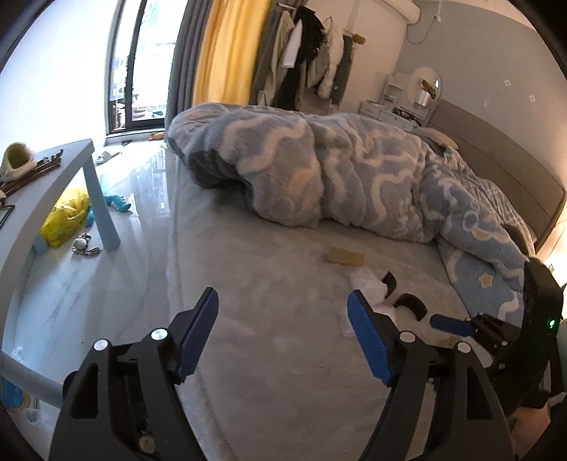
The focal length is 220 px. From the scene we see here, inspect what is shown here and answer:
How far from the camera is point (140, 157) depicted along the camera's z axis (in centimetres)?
132.2

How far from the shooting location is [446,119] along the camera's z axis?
1.325m

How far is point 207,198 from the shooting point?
1.118ft

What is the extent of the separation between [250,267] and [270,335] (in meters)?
0.088

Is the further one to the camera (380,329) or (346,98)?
(346,98)

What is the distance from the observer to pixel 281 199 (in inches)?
10.92

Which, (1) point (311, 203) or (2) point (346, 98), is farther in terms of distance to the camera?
(2) point (346, 98)

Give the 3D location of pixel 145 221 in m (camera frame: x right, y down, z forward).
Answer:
(-0.631, -0.064, 0.867)

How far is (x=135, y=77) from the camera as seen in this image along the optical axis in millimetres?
1270

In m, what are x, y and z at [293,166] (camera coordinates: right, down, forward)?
(0.015, -0.085, 0.260)

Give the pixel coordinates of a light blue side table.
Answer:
[46,192]

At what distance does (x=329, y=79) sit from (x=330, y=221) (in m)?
1.803

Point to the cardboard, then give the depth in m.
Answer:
(346, 255), 0.282 m

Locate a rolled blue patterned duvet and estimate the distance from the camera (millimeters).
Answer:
[354, 167], 341 millimeters

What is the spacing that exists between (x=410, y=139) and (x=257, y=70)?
145.5cm

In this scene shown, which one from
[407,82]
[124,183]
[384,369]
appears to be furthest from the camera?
[407,82]

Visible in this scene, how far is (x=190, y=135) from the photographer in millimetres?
420

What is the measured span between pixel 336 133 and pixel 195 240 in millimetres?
272

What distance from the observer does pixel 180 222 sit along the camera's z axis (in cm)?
31.9

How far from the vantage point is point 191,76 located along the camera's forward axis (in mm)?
1236

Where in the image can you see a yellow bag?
[66, 216]
